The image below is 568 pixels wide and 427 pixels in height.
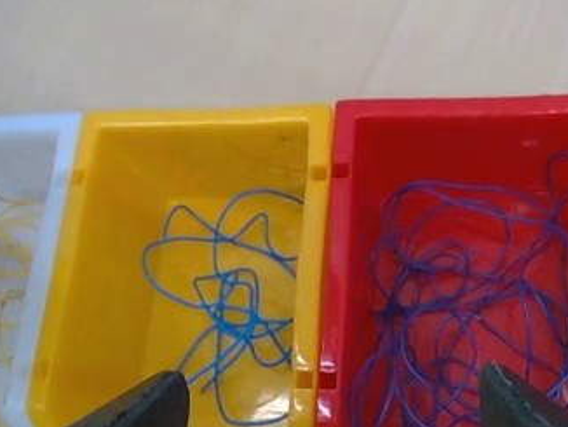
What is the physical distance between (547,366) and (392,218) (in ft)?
0.340

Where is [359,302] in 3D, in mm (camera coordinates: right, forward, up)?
(33, 294, -38)

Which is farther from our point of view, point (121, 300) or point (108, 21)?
point (108, 21)

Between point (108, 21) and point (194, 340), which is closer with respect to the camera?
point (194, 340)

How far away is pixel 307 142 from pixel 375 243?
2.25 inches

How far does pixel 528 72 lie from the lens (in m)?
0.371

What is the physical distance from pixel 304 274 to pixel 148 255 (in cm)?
11.5

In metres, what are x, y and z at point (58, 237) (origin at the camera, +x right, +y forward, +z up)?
(-0.098, 0.313, -0.011)

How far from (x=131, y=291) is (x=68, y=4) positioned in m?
0.223

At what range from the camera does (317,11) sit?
1.388 ft

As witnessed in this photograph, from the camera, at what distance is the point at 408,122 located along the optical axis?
0.295 m

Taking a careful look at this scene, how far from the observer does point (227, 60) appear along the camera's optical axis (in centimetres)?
42.6

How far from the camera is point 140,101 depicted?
0.431 metres

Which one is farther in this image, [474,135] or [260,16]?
[260,16]

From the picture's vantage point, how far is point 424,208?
341mm

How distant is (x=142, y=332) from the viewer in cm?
35.7

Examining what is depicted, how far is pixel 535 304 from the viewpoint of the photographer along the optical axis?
0.318 meters

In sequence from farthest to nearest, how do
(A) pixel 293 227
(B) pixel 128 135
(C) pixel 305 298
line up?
(A) pixel 293 227
(B) pixel 128 135
(C) pixel 305 298

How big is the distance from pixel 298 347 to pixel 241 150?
0.351ft

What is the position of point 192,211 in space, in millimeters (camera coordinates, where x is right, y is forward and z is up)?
(-47, 371, 0)

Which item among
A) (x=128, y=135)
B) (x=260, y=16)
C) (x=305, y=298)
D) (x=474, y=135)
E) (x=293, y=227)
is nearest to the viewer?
(x=305, y=298)

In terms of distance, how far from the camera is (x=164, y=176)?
0.358m

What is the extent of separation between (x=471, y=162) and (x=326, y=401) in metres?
0.131
